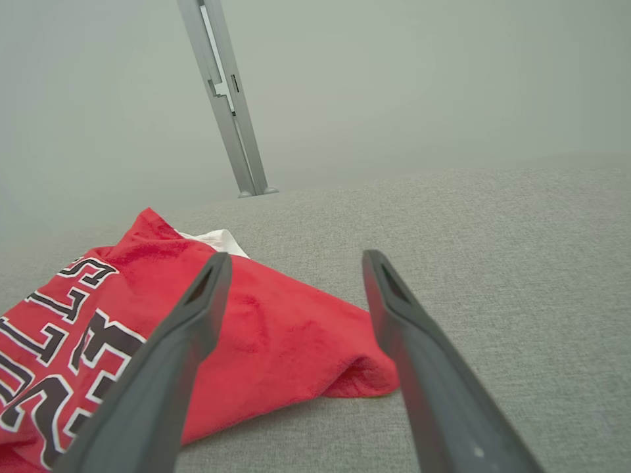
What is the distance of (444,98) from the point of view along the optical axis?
0.674 meters

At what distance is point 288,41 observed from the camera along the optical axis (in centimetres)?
61.6

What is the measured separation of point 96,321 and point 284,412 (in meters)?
0.133

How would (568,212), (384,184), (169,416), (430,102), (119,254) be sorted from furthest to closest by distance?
1. (430,102)
2. (384,184)
3. (568,212)
4. (119,254)
5. (169,416)

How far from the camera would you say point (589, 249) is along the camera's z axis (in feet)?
0.876

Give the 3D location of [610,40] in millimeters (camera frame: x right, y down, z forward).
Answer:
(545, -363, 617)

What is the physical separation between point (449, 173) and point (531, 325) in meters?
0.257

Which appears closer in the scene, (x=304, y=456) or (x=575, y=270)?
(x=304, y=456)

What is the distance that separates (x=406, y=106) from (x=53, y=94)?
2.535 feet

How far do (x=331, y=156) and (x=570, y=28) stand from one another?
488mm

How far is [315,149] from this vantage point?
734mm

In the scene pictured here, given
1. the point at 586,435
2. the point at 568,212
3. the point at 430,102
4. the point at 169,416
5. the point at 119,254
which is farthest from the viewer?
the point at 430,102

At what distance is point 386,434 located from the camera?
0.176m

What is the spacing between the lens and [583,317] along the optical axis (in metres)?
0.216

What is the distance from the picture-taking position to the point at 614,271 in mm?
245

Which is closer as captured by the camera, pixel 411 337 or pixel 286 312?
pixel 411 337

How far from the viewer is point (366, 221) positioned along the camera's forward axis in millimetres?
345

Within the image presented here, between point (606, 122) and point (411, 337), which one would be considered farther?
point (606, 122)

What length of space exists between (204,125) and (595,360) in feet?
2.390

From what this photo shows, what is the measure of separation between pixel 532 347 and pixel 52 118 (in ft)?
3.115

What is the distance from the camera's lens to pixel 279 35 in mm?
611

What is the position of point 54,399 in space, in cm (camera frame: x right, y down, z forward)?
(-15.6, 9.8, 17.6)

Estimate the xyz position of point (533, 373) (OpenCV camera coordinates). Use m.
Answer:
(0.122, 0.077, 0.191)
